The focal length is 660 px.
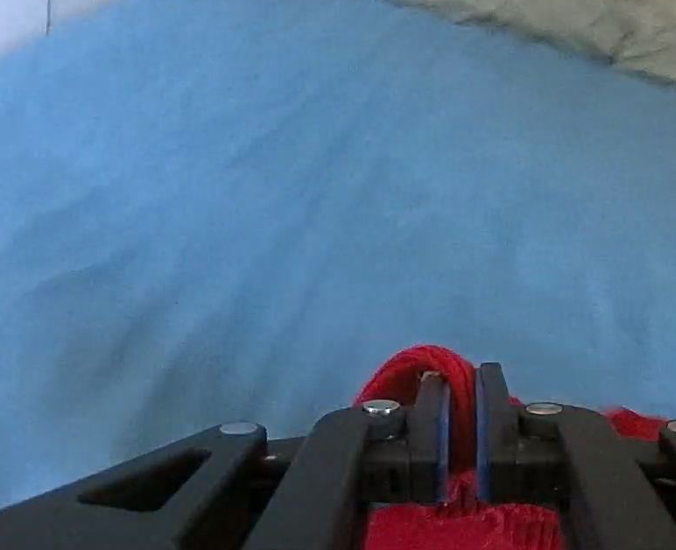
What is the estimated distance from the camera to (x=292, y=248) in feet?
1.571

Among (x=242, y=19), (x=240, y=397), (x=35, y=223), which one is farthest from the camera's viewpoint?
(x=242, y=19)

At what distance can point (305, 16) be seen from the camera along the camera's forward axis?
0.862m

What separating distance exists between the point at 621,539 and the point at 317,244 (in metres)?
0.428

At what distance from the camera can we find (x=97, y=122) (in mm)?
556

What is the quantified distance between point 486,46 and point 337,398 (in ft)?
2.358

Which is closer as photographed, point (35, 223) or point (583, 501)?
point (583, 501)

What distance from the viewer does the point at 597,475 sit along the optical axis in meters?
0.078

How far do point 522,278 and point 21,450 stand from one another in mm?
373

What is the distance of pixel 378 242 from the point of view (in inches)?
19.70

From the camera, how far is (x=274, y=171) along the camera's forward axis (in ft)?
1.808

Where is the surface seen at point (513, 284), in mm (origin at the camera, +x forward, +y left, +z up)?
(485, -133, -8)

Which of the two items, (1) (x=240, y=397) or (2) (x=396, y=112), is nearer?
(1) (x=240, y=397)

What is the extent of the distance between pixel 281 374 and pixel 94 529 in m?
0.314

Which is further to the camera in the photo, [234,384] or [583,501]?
[234,384]

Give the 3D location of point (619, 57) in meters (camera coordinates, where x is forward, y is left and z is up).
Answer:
(0.963, -0.455, 0.361)

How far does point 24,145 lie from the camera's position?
50.5cm

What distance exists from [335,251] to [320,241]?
16mm

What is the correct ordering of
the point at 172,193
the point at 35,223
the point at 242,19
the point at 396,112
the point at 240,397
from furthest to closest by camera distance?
the point at 242,19, the point at 396,112, the point at 172,193, the point at 35,223, the point at 240,397

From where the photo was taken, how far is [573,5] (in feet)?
3.219

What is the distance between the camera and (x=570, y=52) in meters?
0.983

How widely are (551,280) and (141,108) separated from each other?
40.2 centimetres

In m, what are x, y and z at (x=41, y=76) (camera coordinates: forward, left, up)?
(0.592, 0.307, 0.190)
